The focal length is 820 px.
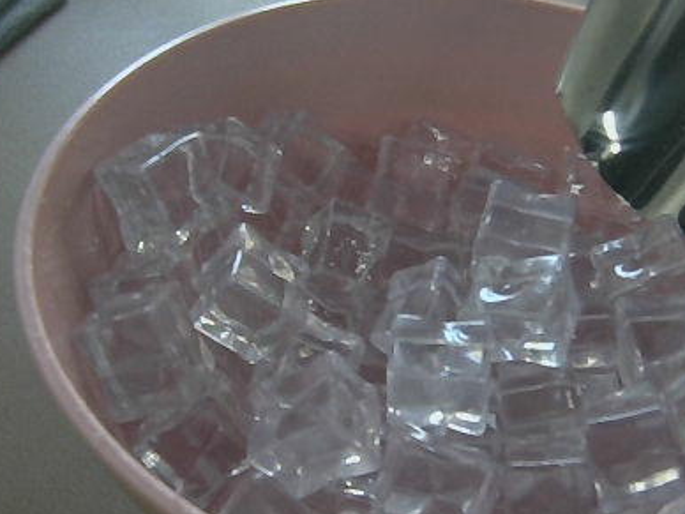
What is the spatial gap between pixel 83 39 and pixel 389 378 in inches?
11.73

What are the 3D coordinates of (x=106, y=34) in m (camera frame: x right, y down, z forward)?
(-0.117, -0.110, 0.426)

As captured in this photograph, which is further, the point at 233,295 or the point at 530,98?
the point at 530,98

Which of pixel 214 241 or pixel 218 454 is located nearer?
pixel 218 454

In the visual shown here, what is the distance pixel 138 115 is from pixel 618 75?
0.122 metres

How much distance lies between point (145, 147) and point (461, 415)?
10.3 cm

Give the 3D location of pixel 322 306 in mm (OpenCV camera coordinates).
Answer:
(-5, 13, 218)

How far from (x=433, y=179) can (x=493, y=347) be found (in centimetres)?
6.4

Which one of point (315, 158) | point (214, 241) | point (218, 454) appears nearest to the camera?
point (218, 454)

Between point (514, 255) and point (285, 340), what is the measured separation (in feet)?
0.219

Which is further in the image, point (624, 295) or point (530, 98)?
point (530, 98)

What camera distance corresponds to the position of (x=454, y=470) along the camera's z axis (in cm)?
18.3

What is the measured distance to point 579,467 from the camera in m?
0.188

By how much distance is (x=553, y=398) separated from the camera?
19.8 centimetres

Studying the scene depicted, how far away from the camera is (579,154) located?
25.6 cm

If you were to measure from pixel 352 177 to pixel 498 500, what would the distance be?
110mm

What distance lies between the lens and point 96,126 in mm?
205

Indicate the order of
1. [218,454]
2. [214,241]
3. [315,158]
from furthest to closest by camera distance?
[315,158], [214,241], [218,454]

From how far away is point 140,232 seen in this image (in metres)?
0.205

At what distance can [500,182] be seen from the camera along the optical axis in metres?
0.228

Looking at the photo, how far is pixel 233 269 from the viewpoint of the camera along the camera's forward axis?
19.7cm

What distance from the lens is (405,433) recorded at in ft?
0.614

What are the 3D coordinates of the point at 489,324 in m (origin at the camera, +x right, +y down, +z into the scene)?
(0.037, 0.017, 0.206)
